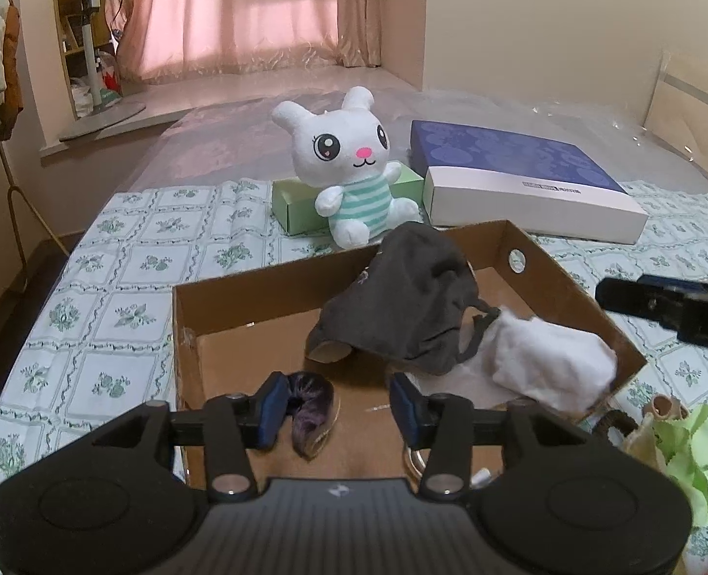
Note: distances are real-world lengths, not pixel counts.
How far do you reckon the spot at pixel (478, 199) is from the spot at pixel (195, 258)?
Roughly 0.352 m
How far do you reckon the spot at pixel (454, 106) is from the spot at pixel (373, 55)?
Roughly 0.939 m
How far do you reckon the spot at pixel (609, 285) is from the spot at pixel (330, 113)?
Roughly 0.326 m
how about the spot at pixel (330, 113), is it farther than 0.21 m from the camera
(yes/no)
Yes
